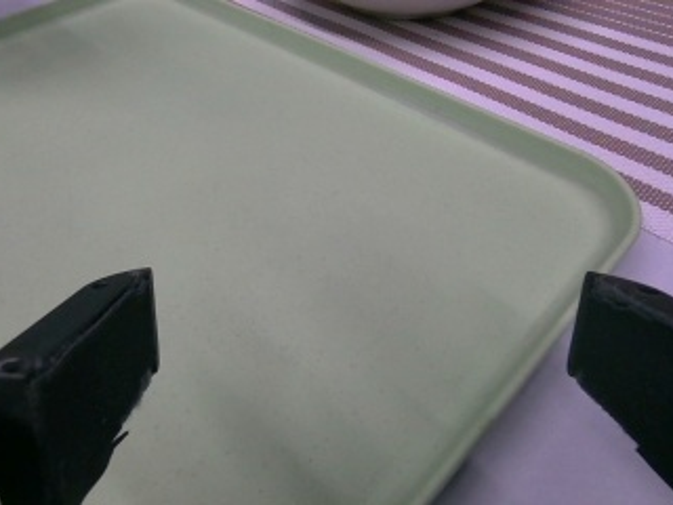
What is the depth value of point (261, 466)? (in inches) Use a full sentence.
Measured from the camera, point (261, 466) is 4.8 in away.
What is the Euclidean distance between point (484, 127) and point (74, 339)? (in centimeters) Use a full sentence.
The distance of point (484, 127) from point (74, 339) is about 18.9 cm.
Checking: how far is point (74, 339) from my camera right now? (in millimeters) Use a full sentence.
The depth of point (74, 339) is 62 mm.
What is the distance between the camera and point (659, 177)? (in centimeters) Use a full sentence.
Along the camera's viewing axis, point (659, 177) is 19.5 cm out.
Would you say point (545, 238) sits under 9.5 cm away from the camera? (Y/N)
N
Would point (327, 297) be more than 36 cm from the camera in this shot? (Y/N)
N
